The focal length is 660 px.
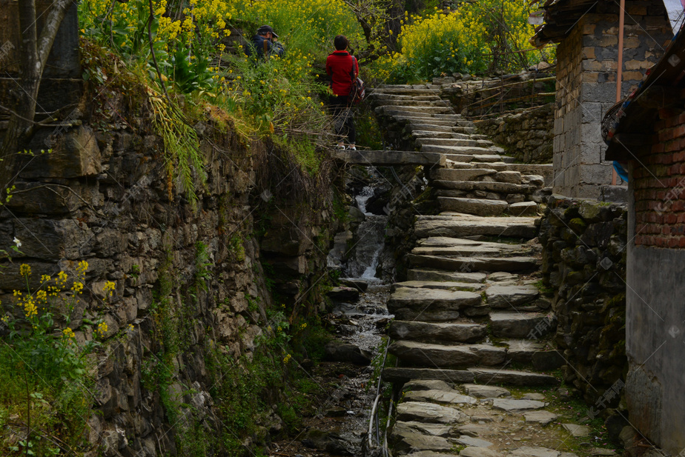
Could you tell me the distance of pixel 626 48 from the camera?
25.8ft

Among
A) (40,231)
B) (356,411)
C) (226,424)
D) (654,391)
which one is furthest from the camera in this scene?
(356,411)

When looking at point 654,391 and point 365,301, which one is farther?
point 365,301

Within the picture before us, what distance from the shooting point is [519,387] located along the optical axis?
19.4 feet

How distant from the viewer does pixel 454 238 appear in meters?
8.58

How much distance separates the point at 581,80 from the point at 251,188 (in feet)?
14.2

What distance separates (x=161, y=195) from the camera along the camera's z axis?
15.7 ft

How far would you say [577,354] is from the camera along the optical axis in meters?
5.62

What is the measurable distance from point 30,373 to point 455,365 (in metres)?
3.90

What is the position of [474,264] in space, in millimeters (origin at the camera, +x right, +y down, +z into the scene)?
(1555, 420, 7685)

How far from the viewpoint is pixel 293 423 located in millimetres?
6972

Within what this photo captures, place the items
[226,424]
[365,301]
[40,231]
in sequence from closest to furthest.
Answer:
[40,231]
[226,424]
[365,301]

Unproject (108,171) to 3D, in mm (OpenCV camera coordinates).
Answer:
(-1369, -335, 3909)

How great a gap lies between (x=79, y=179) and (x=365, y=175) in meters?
11.4

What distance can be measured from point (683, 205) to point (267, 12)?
8661 millimetres

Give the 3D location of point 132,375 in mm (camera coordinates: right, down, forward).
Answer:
(-1280, 896, 4077)

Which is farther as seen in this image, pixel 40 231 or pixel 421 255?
pixel 421 255

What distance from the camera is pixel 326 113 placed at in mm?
9455

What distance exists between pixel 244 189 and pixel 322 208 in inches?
104

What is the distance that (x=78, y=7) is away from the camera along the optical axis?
3.99 m

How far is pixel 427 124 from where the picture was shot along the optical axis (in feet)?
40.6

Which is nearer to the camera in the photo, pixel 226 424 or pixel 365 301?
pixel 226 424

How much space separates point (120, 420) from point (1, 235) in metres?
1.21
